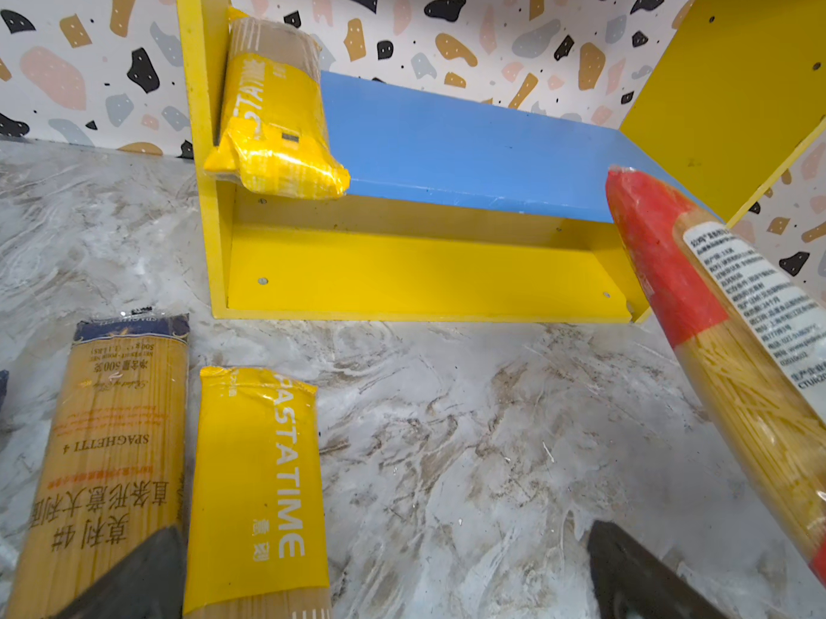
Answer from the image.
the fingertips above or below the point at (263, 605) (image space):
above
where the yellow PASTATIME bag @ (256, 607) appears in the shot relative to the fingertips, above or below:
below
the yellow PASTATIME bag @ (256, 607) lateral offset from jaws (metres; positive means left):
+0.070
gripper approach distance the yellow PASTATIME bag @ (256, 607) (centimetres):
6.8
